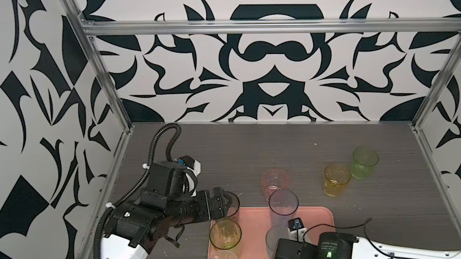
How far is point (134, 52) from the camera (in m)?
1.028
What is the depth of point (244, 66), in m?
1.091
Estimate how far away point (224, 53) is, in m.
1.048
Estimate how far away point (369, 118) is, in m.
1.288
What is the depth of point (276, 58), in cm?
107.5
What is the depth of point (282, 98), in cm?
119.4
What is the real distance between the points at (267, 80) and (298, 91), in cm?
13.1
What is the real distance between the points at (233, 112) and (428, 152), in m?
0.793
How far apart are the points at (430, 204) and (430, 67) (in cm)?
48.8
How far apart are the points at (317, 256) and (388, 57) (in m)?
0.830
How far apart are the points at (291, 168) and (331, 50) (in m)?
0.430
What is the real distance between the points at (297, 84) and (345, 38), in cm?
23.4
